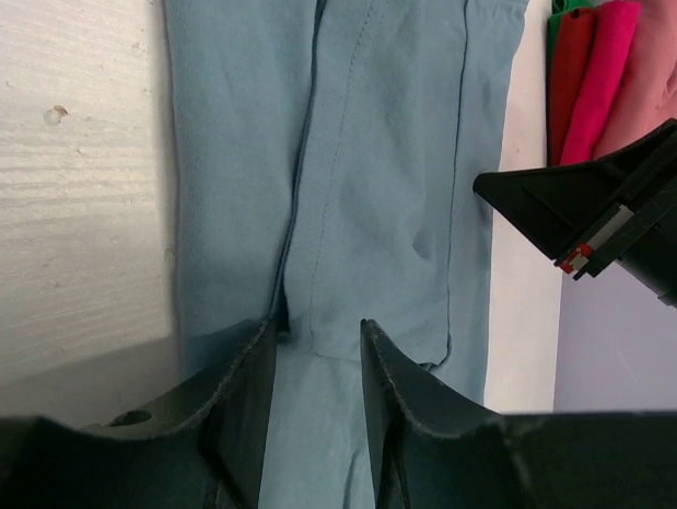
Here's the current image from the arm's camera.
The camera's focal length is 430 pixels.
Prompt: Depth to pixel [620, 417], please.
Response: About 3.4 cm.

Prompt: What's the camera's distance to pixel [16, 443]?
Response: About 3.2 cm.

Prompt: How distant is pixel [536, 161] from pixel [125, 53]?
Response: About 45.5 cm.

Prompt: What's the difference between how far pixel [316, 77] is and how far pixel [125, 53] is from the camera?
Response: About 5.3 cm.

Prompt: How far is pixel [33, 267] from me, looking through this camera?
Response: About 10.0 cm.

Prompt: What's the difference between how far pixel [536, 161] is and how far pixel [163, 85] is from the camera?
Response: About 34.8 cm.

Prompt: How far apart, point to point, are pixel [316, 77] and pixel [33, 267]?
Response: About 11.6 cm.

Prompt: Estimate the distance that separates pixel [16, 443] and pixel [163, 85].
Response: About 11.3 cm.

